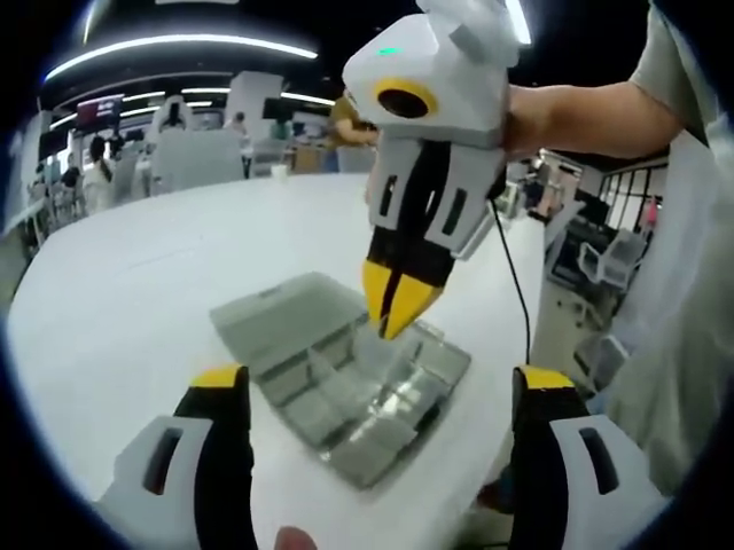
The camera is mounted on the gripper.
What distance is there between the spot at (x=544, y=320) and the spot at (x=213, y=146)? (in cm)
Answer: Estimated: 263.2 centimetres.
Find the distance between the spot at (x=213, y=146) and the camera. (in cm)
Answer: Maybe 92.2 centimetres.
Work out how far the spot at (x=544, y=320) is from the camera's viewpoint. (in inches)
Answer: 67.3 inches, roughly.
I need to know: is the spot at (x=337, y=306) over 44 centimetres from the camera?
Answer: No
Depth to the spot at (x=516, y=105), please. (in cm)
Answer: 11.4 centimetres from the camera.
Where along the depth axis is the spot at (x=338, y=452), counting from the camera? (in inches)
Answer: 6.2 inches.
